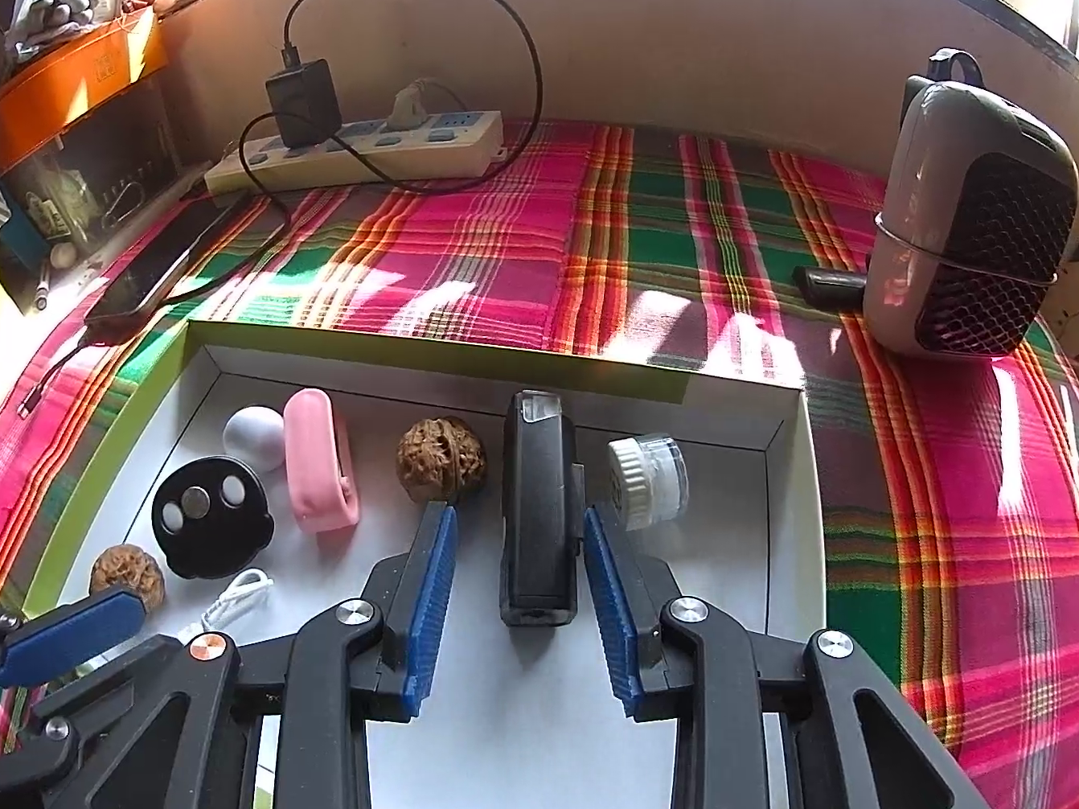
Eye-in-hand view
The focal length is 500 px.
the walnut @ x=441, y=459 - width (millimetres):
27
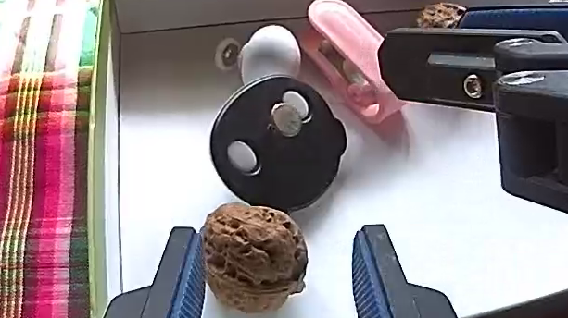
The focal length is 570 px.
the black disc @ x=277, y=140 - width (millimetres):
41
